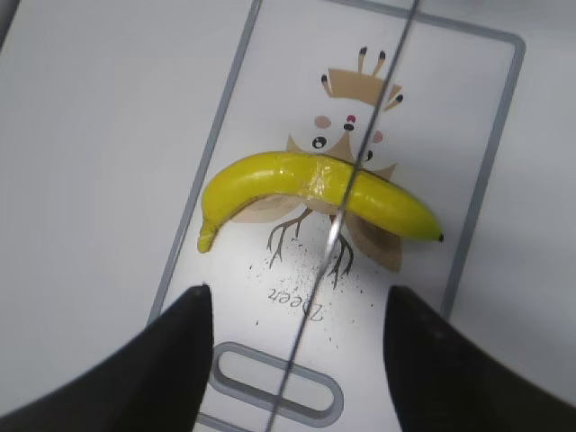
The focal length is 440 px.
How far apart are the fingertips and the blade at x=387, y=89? approx. 27.6 cm
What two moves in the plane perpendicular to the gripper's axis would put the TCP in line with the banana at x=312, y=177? right by 1.3 cm, down by 2.4 cm
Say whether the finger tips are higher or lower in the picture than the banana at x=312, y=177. lower
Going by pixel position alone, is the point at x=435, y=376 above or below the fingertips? below
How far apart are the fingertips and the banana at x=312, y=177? approx. 21.4 cm
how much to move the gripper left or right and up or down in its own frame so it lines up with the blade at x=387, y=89 right by 7.4 cm, up by 3.3 cm
